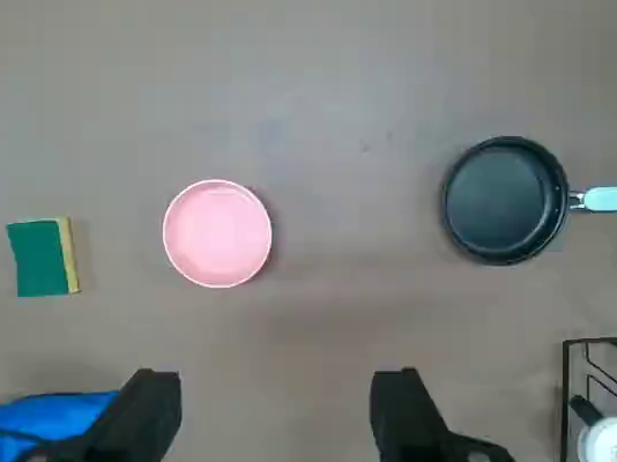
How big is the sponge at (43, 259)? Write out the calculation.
True size: about 10.3 cm
Edge pixels: (38, 220), (48, 296)
Apparent size = sqrt((48 - 38)^2 + (296 - 220)^2) = 77 px
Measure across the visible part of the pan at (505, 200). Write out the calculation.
True size: about 14.2 cm
Edge pixels: (509, 136), (555, 236)
Apparent size = sqrt((555 - 509)^2 + (236 - 136)^2) = 110 px
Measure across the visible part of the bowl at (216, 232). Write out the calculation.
True size: about 13.5 cm
Edge pixels: (162, 233), (272, 233)
Apparent size = 272 - 162 = 110 px
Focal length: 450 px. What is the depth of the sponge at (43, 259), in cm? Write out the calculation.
Distance = focal length * true size / apparent size = 450 * 10.3 / 77 = 60.2 cm
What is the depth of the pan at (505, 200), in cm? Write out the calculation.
Distance = focal length * true size / apparent size = 450 * 14.2 / 110 = 58.1 cm
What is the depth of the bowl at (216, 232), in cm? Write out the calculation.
Distance = focal length * true size / apparent size = 450 * 13.5 / 110 = 55.2 cm
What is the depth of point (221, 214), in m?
0.583
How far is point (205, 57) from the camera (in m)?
0.570
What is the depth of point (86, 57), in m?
0.571
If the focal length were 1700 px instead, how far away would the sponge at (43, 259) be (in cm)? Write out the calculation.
Distance = focal length * true size / apparent size = 1700 * 10.3 / 77 = 227.4 cm
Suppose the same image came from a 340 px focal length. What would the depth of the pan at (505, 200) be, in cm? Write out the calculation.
Distance = focal length * true size / apparent size = 340 * 14.2 / 110 = 43.9 cm
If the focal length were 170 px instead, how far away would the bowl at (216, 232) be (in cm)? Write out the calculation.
Distance = focal length * true size / apparent size = 170 * 13.5 / 110 = 20.9 cm
